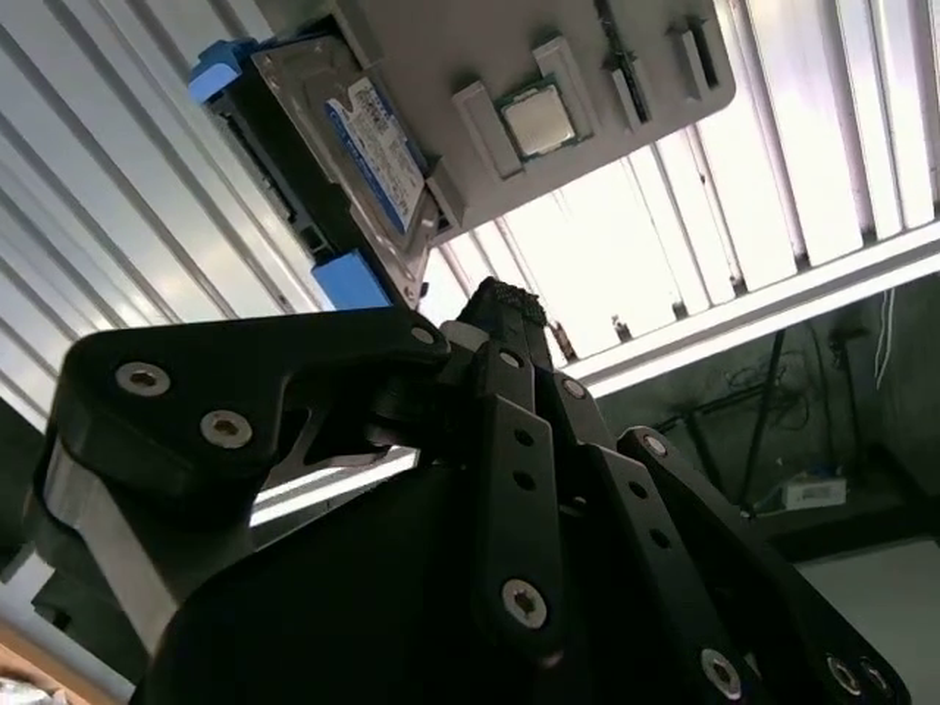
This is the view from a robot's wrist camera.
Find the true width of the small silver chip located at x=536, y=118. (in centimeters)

3.0 cm

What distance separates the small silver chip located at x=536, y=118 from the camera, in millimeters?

315 mm

